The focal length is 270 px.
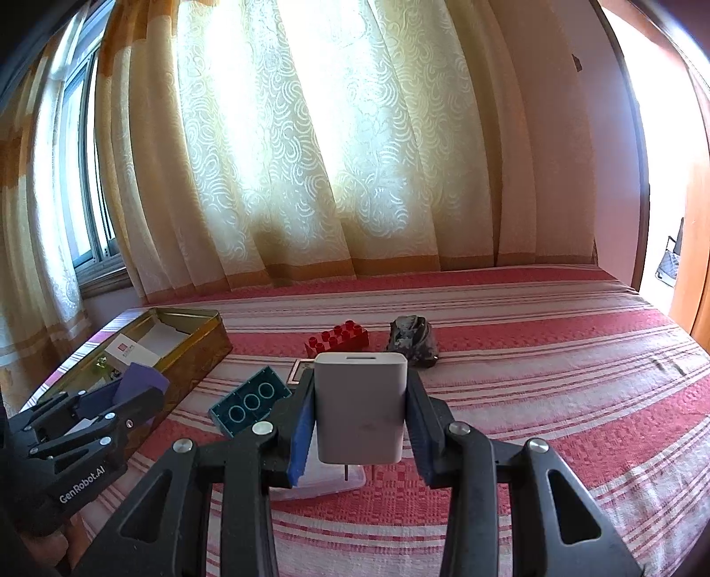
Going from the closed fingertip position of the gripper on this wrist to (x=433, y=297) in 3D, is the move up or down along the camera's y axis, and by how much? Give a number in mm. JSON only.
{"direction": "up", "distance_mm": 49}

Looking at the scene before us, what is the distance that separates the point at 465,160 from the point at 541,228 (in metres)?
0.191

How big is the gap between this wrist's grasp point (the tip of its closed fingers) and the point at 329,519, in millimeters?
98

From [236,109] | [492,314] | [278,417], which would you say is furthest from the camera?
[236,109]

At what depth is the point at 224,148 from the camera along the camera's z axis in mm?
391

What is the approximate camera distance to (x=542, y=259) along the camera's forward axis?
0.436 m

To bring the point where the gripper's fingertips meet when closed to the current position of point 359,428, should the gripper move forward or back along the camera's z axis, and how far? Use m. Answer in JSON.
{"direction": "back", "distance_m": 0.026}

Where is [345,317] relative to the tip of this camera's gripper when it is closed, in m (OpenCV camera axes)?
(-0.019, -0.021, 0.241)

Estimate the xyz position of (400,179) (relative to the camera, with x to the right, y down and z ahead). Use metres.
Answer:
(0.066, -0.196, 0.389)

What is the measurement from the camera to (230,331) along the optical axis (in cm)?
37.2

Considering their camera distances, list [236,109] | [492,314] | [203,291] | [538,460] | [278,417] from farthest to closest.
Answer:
[203,291]
[236,109]
[492,314]
[278,417]
[538,460]

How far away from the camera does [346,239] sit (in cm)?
46.6

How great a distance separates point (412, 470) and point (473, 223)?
397 mm

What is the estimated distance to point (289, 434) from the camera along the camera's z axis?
73 mm

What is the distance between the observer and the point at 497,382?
0.216 metres

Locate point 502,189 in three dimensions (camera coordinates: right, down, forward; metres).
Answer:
(0.239, -0.194, 0.378)

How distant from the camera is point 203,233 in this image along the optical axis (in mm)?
457

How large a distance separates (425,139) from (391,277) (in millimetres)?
251

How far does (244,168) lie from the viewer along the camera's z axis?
431 mm

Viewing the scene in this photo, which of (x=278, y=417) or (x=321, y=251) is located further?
(x=321, y=251)

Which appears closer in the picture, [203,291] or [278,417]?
[278,417]

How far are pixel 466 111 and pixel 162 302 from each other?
0.750 meters

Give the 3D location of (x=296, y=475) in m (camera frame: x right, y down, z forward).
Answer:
(-0.018, 0.049, 0.066)

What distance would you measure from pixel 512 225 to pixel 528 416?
0.353 m

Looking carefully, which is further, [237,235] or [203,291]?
[203,291]

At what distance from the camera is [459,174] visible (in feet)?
1.273

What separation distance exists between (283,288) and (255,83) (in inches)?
15.23
